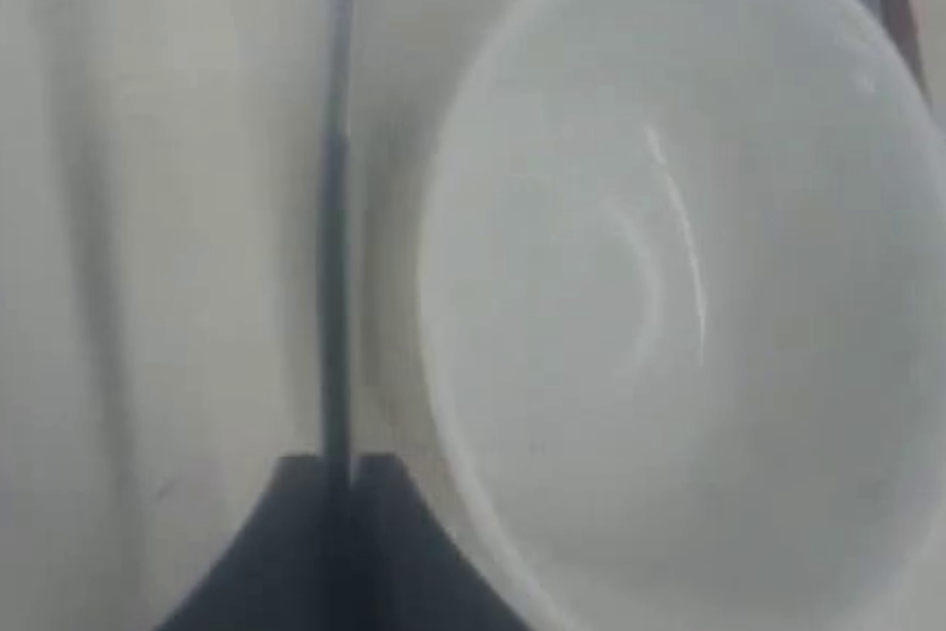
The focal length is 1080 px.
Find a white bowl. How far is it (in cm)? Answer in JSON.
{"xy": [671, 325], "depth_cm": 23.5}
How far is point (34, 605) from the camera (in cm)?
17.7
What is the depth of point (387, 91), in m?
0.220
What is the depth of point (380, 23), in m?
0.222
